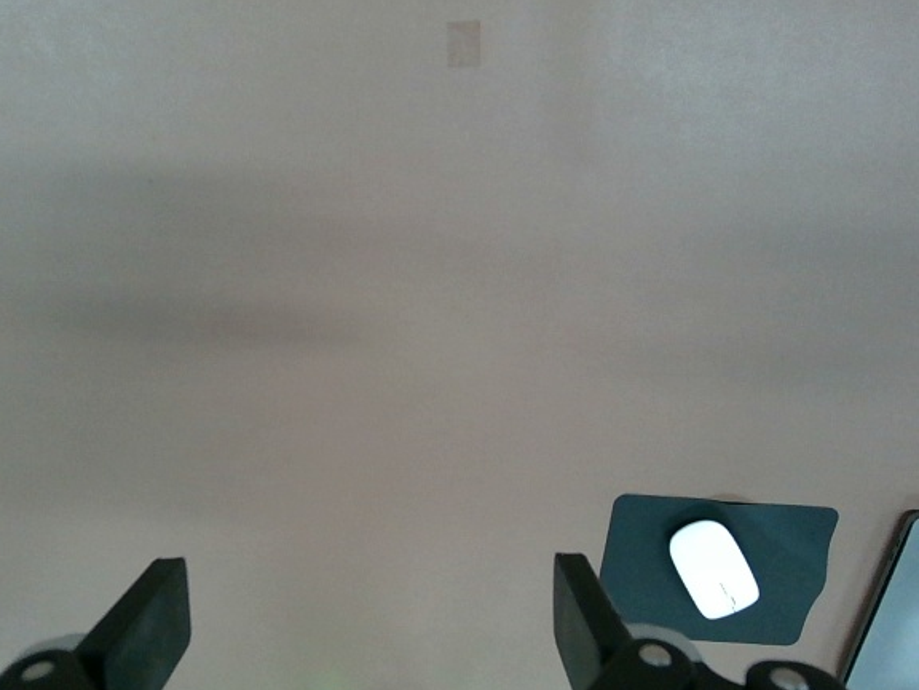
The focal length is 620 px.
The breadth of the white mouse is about 5.7 centimeters.
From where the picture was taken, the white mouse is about 54.6 centimeters away.
